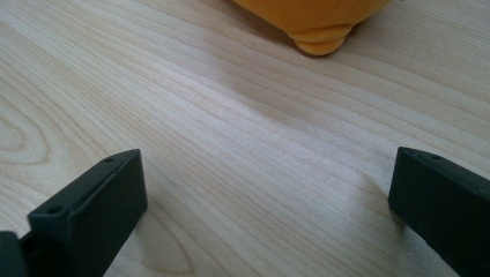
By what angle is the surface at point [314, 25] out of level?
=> 89 deg
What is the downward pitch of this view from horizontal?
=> 63 deg
